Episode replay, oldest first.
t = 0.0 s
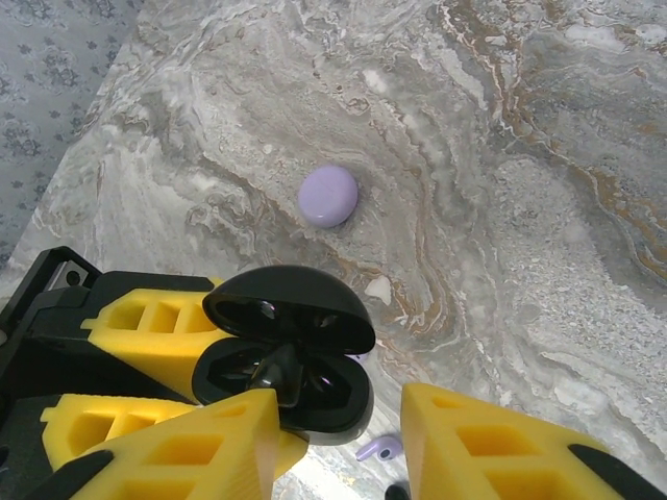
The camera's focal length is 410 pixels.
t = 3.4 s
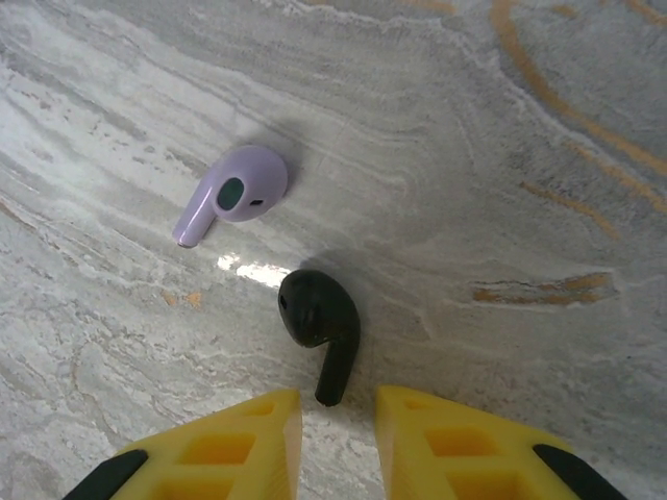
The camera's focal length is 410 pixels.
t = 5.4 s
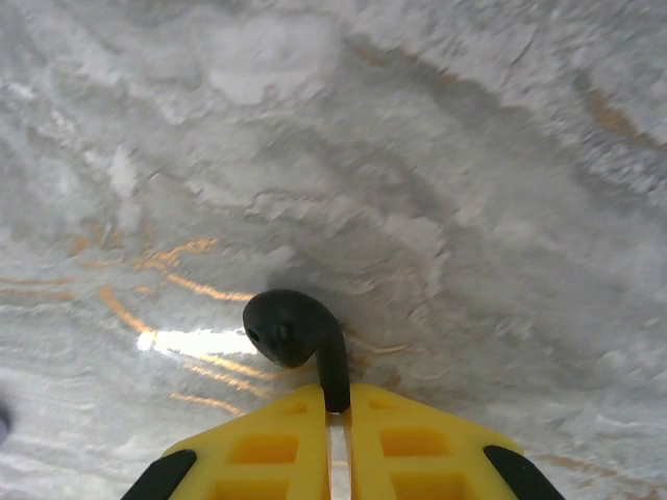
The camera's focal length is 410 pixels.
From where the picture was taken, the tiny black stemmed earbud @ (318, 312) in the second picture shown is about 79 millimetres away.
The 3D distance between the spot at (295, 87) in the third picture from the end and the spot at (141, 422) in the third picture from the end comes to 344 millimetres.
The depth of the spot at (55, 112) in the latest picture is 79 millimetres.
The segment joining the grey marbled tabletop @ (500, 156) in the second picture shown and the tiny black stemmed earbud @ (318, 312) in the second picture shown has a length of 44 millimetres.
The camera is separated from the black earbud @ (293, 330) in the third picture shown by 75 millimetres.
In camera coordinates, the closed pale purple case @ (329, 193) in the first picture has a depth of 309 millimetres.
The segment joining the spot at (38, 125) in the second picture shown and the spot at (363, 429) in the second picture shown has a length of 108 millimetres.
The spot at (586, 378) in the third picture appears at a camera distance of 88 millimetres.
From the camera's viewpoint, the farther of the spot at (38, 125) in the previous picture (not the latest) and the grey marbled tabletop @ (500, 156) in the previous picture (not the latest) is the spot at (38, 125) in the previous picture (not the latest).
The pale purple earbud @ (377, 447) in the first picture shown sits 259 millimetres from the camera.
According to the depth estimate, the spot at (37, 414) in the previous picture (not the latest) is 134 millimetres from the camera.
